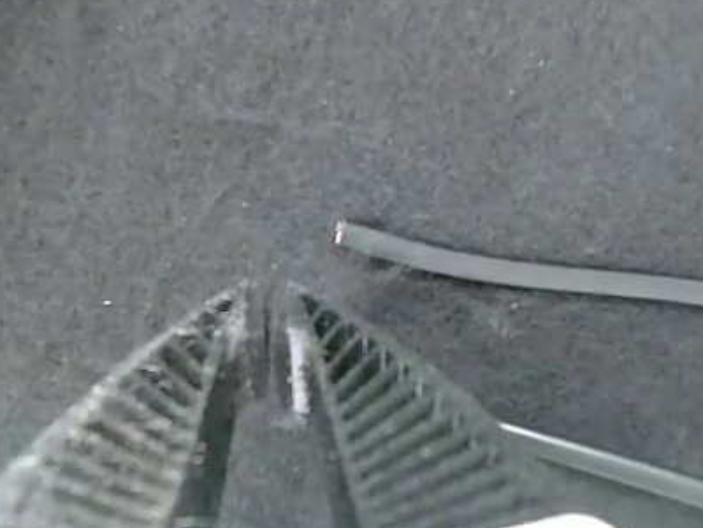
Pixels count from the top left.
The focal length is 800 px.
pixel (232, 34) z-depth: 14.2 cm.
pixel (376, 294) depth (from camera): 15.1 cm.
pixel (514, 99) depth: 14.6 cm.
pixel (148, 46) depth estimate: 14.2 cm.
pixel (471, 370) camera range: 15.3 cm.
